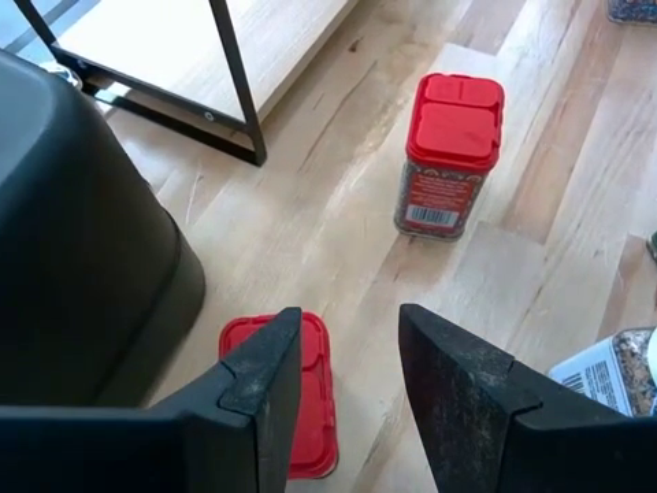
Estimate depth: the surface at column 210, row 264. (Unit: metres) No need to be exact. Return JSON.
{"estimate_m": 0.31}
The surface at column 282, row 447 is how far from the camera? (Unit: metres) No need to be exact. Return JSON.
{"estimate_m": 0.08}
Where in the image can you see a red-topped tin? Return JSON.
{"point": [315, 403]}
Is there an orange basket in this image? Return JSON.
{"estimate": false}
